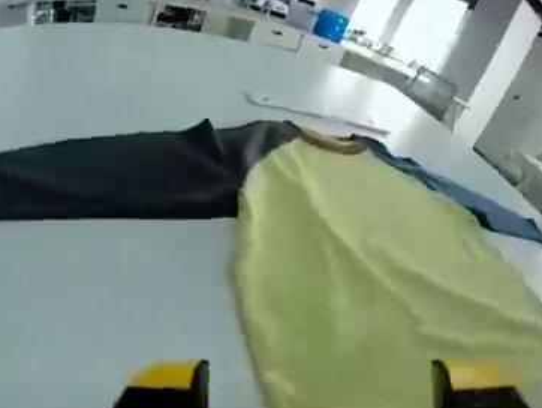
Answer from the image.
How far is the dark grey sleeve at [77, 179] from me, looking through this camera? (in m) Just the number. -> 0.234
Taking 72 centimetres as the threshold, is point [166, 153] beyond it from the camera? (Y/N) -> N.
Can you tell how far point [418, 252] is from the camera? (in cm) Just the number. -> 28.4
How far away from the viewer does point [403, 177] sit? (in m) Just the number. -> 0.418
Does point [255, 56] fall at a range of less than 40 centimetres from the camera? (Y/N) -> N.
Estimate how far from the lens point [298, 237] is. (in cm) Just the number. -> 25.3
